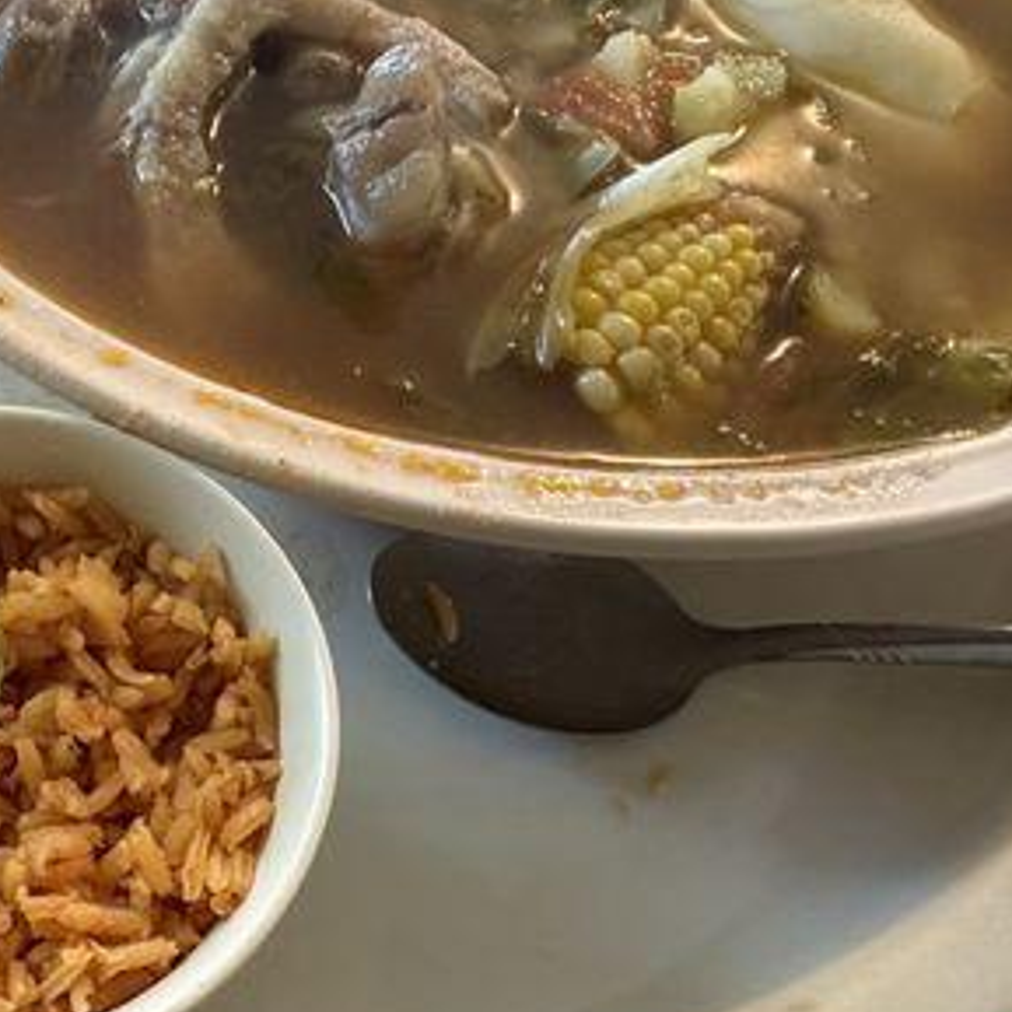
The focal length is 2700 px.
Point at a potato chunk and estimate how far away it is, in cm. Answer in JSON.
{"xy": [838, 15], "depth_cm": 47.2}
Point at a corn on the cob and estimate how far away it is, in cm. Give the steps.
Location: (667, 313)
Edges: (593, 411), (737, 218)
Apparent size = sqrt((737 - 593)^2 + (411 - 218)^2) = 241 px
True size ≈ 3.8 cm
Depth = focal length * true size / apparent size = 2700 * 3.8 / 241 = 42.6 cm
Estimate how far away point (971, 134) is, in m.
0.468
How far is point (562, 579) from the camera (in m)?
0.429
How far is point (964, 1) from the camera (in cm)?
48.7
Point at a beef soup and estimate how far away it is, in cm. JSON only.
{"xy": [555, 155], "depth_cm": 45.9}
